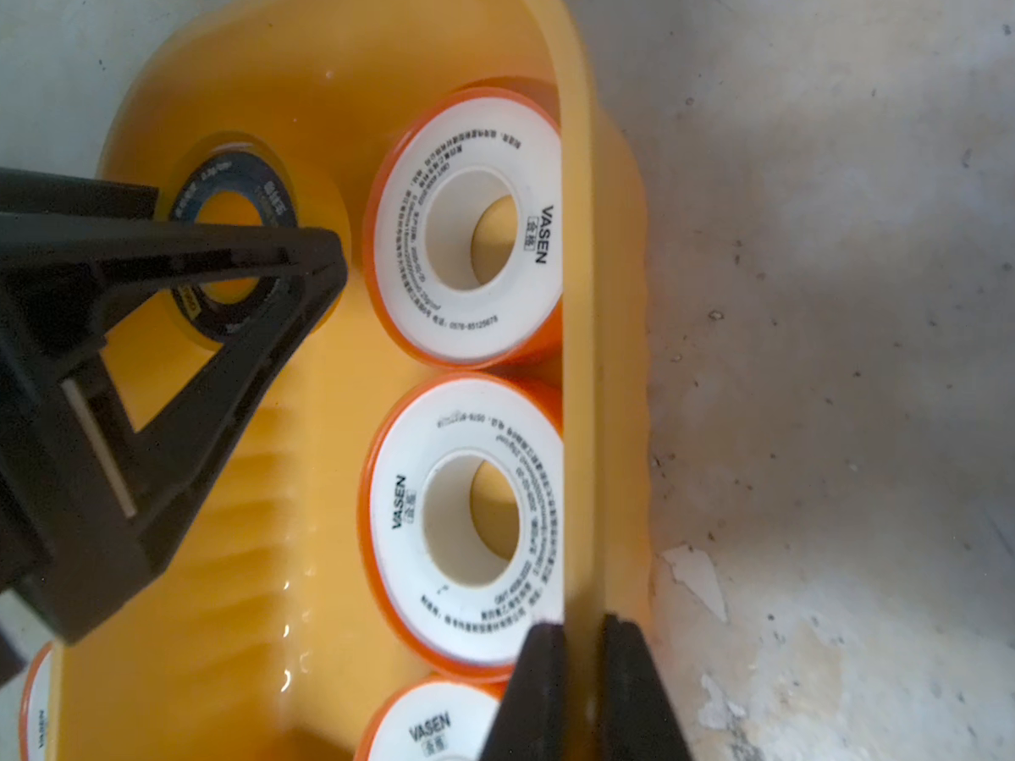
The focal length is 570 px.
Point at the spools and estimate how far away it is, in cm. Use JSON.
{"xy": [404, 256], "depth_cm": 14.3}
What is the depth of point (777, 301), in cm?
14.1
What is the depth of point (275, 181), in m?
0.150
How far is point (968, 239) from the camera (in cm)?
12.5
